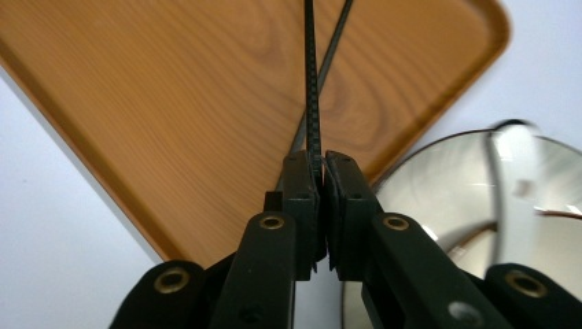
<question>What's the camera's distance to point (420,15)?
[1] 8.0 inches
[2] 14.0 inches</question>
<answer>1</answer>
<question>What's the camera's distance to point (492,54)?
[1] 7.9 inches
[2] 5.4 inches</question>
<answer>1</answer>
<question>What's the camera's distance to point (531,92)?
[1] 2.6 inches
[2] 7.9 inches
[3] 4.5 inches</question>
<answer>2</answer>
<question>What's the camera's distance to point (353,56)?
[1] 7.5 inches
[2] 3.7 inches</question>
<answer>1</answer>
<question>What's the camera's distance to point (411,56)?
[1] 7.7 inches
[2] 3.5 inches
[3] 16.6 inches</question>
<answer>1</answer>
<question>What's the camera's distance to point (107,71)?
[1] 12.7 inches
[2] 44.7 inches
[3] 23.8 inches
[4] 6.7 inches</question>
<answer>4</answer>
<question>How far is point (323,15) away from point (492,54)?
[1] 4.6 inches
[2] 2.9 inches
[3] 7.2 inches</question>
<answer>1</answer>
